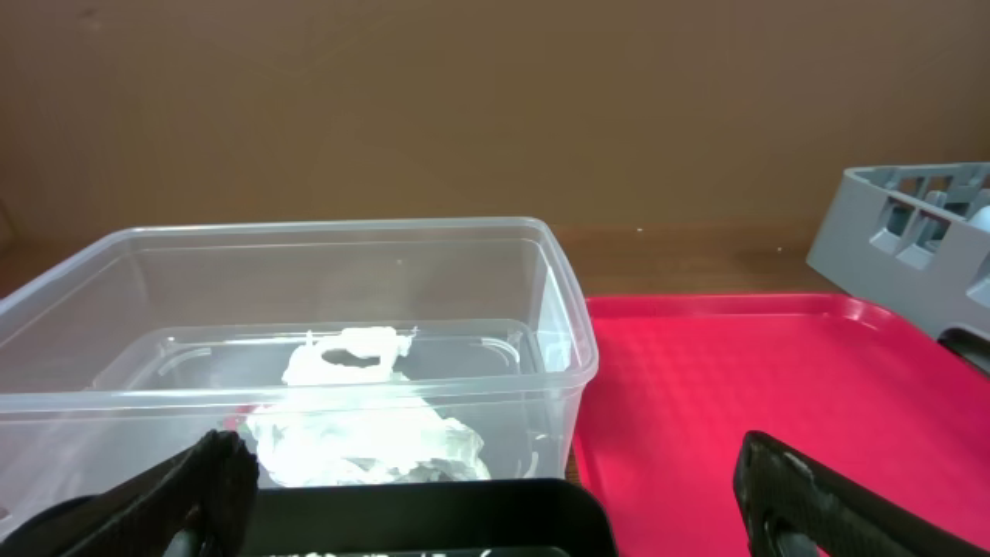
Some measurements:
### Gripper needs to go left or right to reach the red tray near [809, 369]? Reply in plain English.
right

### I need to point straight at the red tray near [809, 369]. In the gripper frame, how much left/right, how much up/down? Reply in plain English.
Shift 0.239 m right and 0.155 m down.

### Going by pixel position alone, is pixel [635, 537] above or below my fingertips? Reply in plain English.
In the frame, pixel [635, 537] is below the fingertips.

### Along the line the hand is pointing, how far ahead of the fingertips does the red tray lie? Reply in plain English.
Something like 0.241 m.

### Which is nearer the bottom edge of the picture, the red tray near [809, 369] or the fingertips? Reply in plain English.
The fingertips are closer to the bottom edge than the red tray near [809, 369].

